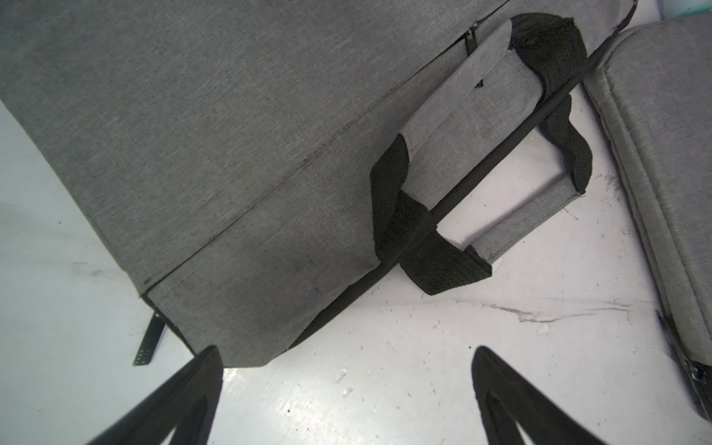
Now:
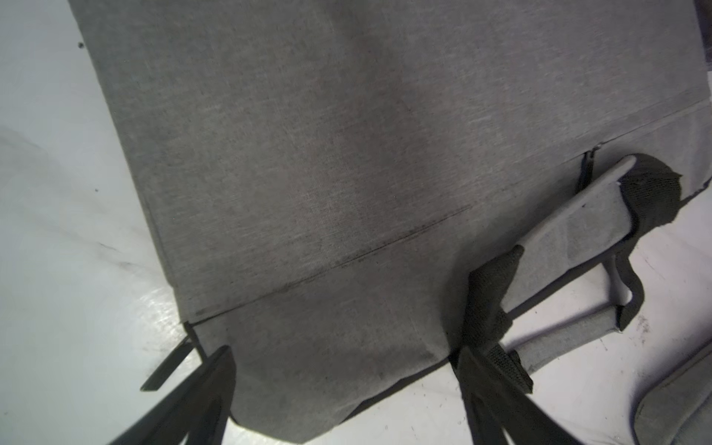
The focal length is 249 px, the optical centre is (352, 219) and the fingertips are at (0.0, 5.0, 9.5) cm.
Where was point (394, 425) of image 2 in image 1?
[369, 344]
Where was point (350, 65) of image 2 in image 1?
[209, 45]
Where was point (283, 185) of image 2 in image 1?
[187, 161]
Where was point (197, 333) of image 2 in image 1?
[151, 298]
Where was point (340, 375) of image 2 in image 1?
[277, 299]
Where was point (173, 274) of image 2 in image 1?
[121, 259]
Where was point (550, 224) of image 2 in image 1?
[427, 106]
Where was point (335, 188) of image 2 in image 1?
[228, 147]
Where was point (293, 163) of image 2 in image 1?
[190, 141]
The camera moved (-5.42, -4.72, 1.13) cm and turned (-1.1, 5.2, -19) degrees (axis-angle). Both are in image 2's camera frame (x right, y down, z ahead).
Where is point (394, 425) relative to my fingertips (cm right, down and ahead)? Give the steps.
Match in image 1: (369, 344)
Lens distortion: small
Without the rotation = (369, 344) rotated by (1.1, -5.2, 19) degrees = (306, 334)
Disparity in y = 334 − 425 = -91 px
Pixels from centre = 334 − 219 = 115 px
Depth = (focal length × move down − pixels from centre × move ahead) / disparity = (249 × (-4.72) − 115 × 1.13) / (-91) = (-1175.28 − 129.95) / (-91) = -1305.23 / (-91) = 14.3 cm
Right of the camera ≈ 2.4 cm
Down from the camera ≈ 11.0 cm
Offset = (right, down, depth) − fingertips = (2.4, 11.0, 14.3) − (0.0, 5.0, 9.5) = (2.4, 6.0, 4.8) cm
Between the fingers? no
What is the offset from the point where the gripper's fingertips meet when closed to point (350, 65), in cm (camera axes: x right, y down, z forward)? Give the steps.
Match in image 1: (209, 45)
Lens distortion: small
Without the rotation = (209, 45) rotated by (1.1, -5.2, 19) degrees = (246, -14)
Disparity in x = 246 − 350 = -104 px
Pixels from centre = 246 − 352 = -106 px
Depth = (focal length × move right − pixels from centre × move ahead) / disparity = (249 × (-5.42) − (-106) × 1.13) / (-104) = (-1349.58 − (-119.78)) / (-104) = -1229.8 / (-104) = 11.8 cm
Right of the camera ≈ -0.1 cm
Down from the camera ≈ -6.9 cm
Offset = (right, down, depth) − fingertips = (-0.1, -6.9, 11.8) − (0.0, 5.0, 9.5) = (-0.1, -11.9, 2.3) cm
Between the fingers? no
